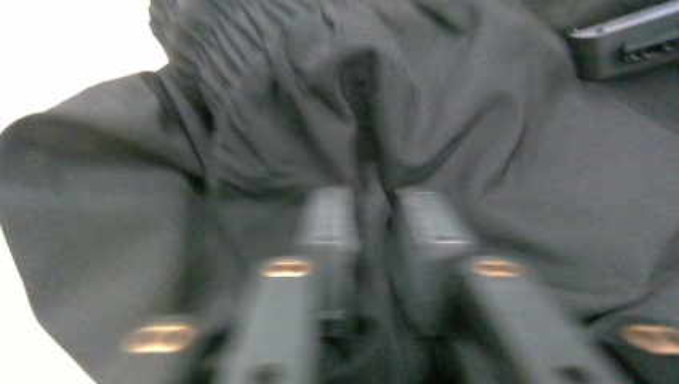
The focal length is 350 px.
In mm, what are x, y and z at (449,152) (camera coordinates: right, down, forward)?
(43, -16, 137)

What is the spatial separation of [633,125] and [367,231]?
147mm

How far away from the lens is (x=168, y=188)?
0.14 m

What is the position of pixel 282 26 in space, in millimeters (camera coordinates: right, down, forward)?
(-26, -76, 159)

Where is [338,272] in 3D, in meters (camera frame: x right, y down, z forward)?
(0.000, 0.018, 0.079)

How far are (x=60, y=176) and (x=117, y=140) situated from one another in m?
0.02

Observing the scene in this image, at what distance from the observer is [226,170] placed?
0.429 feet

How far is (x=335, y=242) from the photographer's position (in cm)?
7.9

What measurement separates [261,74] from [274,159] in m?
0.04

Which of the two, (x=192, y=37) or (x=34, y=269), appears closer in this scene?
(x=34, y=269)

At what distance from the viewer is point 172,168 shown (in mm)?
145

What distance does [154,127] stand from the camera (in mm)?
142

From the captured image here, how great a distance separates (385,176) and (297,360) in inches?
3.44

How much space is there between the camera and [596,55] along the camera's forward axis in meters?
0.15

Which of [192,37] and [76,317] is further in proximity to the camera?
[192,37]

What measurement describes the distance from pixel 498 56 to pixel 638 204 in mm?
83

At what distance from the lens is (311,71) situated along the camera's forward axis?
137 mm

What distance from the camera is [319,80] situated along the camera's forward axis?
13.5 cm

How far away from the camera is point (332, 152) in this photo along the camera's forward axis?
0.13 m
